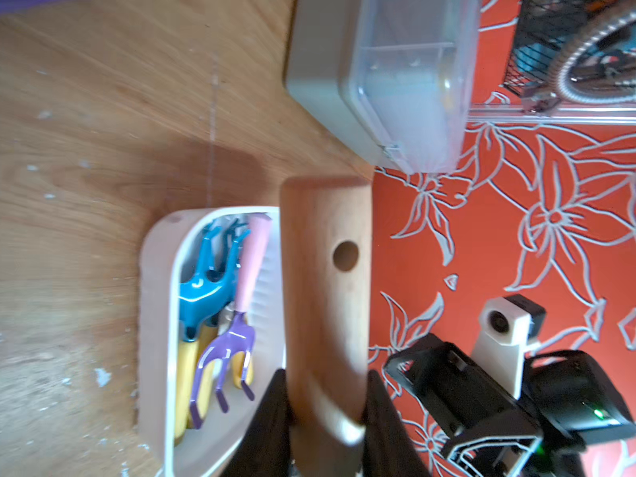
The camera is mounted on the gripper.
distance camera the spot at 60,336
Use a full sentence.
The spot at 60,336 lies at roughly 19.9 cm from the camera.
What distance separates the spot at 463,62 from the camera? Use a full sentence.
The spot at 463,62 sits 28.5 cm from the camera.
depth of the spot at 468,176
Use a full sentence.
Looking through the camera, the spot at 468,176 is about 74.4 cm away.
Who's closer to the camera, the spot at 404,100 or the spot at 143,74? Use a full sentence.
For the spot at 404,100 versus the spot at 143,74, closer to the camera is the spot at 143,74.
How far from the camera would you say the spot at 389,445 is? Use a full sentence.
The photo places the spot at 389,445 at a depth of 6.4 cm.
What depth would a depth sensor at the camera report for the spot at 531,294? Use a full sentence.
In camera coordinates, the spot at 531,294 has a depth of 67.4 cm.
What's the distance between the spot at 404,100 and the spot at 463,62? Use a full sentence.
The vector from the spot at 404,100 to the spot at 463,62 has a length of 6.8 cm.
